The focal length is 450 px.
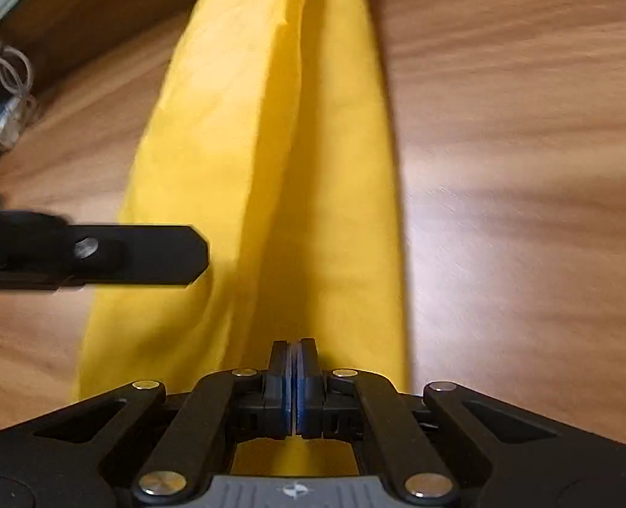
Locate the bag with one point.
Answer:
(284, 174)

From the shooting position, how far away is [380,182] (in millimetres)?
214

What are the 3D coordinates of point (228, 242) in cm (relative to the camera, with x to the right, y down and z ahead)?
(-3.5, -0.5, 19.0)

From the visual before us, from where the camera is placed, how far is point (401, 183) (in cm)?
21.7

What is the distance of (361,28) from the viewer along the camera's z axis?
259 millimetres

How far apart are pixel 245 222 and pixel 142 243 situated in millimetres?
53

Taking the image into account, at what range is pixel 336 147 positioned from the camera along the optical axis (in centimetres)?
22.7

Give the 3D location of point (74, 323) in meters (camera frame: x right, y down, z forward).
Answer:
(-0.166, 0.050, 0.286)

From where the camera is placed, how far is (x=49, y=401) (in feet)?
0.863

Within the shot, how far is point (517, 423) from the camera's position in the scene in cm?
7.9

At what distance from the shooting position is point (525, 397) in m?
0.149

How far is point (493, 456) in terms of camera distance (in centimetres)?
6.7
